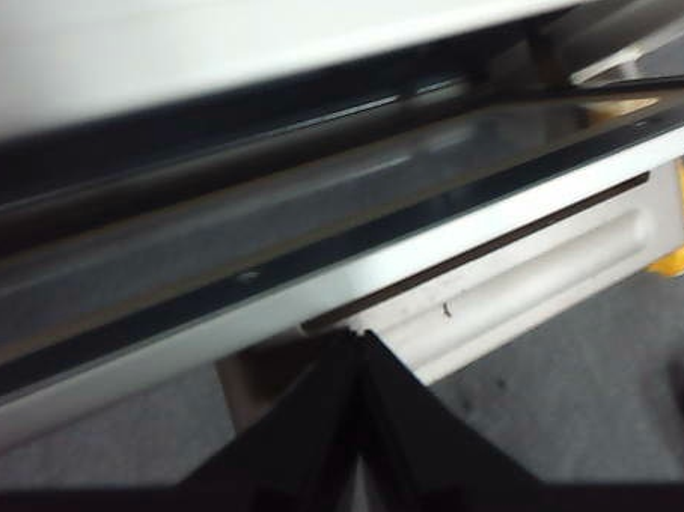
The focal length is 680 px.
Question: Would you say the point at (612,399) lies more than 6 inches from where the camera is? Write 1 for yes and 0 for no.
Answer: 1

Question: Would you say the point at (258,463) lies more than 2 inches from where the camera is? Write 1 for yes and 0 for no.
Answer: 1

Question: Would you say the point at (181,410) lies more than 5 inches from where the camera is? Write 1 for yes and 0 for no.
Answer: 1

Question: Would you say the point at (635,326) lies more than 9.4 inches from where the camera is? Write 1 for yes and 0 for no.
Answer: 1

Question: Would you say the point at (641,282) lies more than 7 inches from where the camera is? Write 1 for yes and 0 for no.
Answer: 1

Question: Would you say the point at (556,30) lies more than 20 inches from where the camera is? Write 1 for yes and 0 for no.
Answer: 0

